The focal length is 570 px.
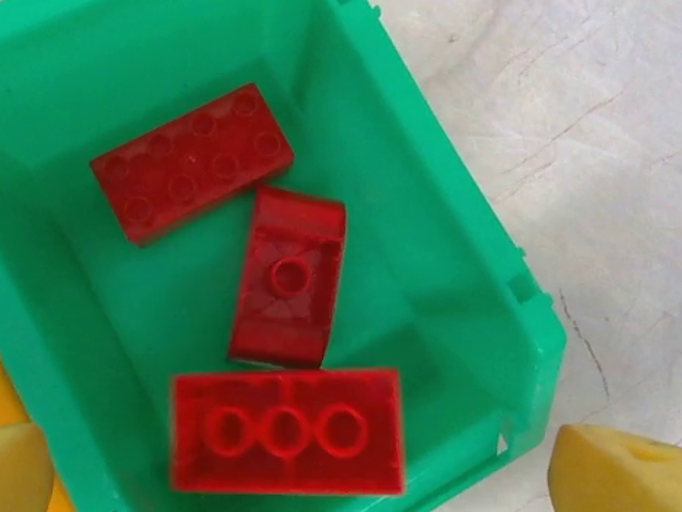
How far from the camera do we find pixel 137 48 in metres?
0.165

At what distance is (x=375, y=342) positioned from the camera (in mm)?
216

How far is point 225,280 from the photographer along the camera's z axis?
0.208 m

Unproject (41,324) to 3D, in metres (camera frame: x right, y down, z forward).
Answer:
(-0.071, 0.016, 0.130)

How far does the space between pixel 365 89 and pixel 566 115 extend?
0.124m

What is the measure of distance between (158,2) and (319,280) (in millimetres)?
94

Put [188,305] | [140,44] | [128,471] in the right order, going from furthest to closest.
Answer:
[188,305] → [140,44] → [128,471]

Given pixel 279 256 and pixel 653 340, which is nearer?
pixel 279 256

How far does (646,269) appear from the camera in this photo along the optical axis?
24.1 cm

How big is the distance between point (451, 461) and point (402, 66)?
4.55 inches

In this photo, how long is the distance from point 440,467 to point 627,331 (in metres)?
0.109

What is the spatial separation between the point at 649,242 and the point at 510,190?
2.44 inches

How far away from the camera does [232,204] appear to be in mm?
211

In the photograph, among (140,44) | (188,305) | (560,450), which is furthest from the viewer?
(188,305)

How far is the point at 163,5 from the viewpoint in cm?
15.3

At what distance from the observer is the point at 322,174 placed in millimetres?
217

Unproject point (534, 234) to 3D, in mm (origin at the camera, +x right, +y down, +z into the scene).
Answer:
(77, -9, 234)

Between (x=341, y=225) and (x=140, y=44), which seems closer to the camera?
(x=140, y=44)

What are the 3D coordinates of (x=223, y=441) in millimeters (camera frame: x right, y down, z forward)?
(-29, 45, 140)

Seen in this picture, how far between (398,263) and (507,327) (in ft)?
0.199

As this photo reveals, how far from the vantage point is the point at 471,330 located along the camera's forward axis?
17.7 centimetres

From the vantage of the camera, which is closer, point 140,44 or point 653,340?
point 140,44

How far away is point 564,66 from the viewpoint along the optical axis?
24.3 cm
